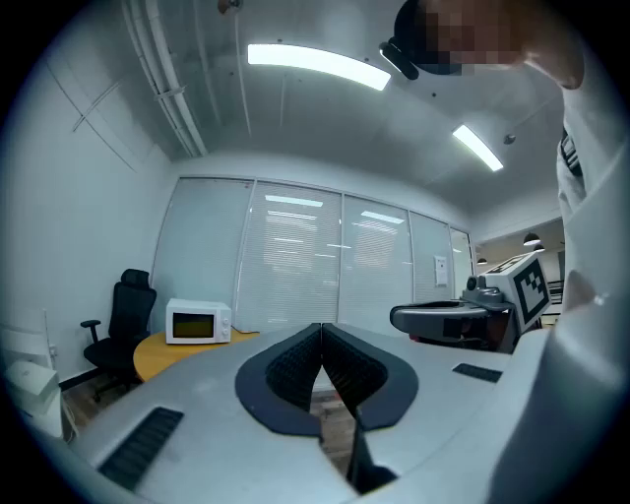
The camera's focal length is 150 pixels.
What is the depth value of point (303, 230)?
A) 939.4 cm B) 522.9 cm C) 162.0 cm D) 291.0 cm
C) 162.0 cm
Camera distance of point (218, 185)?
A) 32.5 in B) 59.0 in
B) 59.0 in
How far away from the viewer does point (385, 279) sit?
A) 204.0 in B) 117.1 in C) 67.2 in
C) 67.2 in
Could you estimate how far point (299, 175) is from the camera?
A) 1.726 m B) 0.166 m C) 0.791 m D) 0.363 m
A) 1.726 m
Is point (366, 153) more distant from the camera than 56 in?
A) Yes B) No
A) Yes
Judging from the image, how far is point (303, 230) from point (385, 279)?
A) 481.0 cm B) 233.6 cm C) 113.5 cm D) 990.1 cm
C) 113.5 cm
